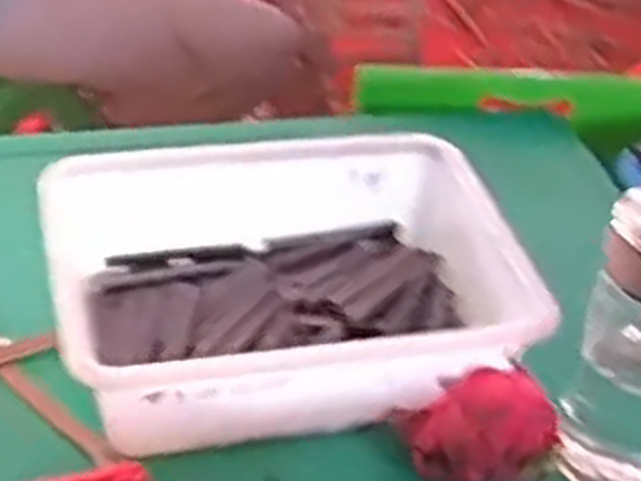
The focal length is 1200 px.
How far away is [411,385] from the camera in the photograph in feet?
2.194

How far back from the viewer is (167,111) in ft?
4.983

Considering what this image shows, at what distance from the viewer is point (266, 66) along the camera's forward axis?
151.9 centimetres

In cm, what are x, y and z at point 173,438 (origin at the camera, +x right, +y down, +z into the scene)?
(-8.0, 10.7, 66.3)

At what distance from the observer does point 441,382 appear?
66.7cm

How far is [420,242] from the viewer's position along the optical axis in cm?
81.5

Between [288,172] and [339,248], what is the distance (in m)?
0.074

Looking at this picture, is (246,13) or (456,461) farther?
(246,13)

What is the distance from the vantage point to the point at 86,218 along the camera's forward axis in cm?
78.0

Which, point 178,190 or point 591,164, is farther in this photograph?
point 591,164

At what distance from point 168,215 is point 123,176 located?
42 mm

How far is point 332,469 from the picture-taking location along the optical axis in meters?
0.674

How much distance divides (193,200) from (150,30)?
706 mm

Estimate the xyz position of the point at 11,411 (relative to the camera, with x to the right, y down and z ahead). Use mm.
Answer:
(-173, 95, 681)

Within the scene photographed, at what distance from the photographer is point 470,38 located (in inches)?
89.12

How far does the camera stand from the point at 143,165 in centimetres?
77.6

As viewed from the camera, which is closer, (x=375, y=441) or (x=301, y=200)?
(x=375, y=441)

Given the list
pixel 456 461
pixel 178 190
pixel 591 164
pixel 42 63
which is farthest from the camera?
pixel 42 63

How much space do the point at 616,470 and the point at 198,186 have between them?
1.044ft

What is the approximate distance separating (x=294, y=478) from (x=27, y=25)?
954 millimetres

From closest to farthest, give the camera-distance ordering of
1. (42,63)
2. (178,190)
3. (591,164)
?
(178,190) < (591,164) < (42,63)

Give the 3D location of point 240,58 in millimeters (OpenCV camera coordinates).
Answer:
(-99, -225, 1478)

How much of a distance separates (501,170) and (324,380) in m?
0.422
